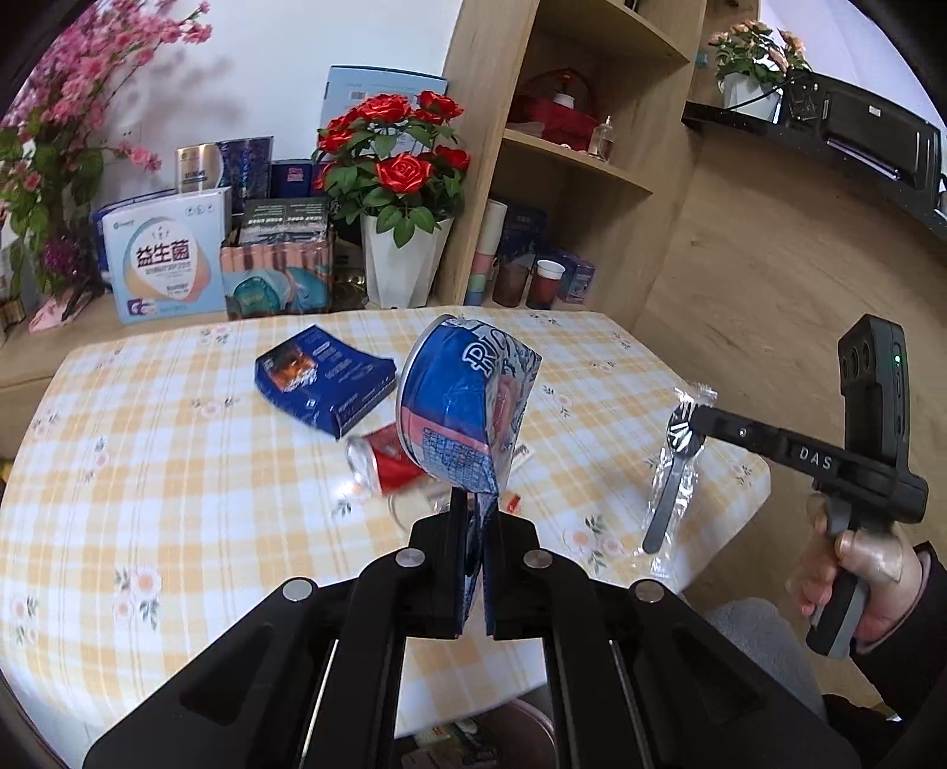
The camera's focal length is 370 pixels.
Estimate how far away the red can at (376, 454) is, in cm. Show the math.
Real size ≈ 5.6 cm
Endpoints: (365, 435), (398, 490)
Apparent size = sqrt((398 - 365)^2 + (490 - 435)^2) = 64 px
Depth = focal length * real size / apparent size = 370 * 5.6 / 64 = 32.4 cm
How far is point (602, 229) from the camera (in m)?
0.836
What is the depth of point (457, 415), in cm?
9.5
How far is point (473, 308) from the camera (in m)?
0.703
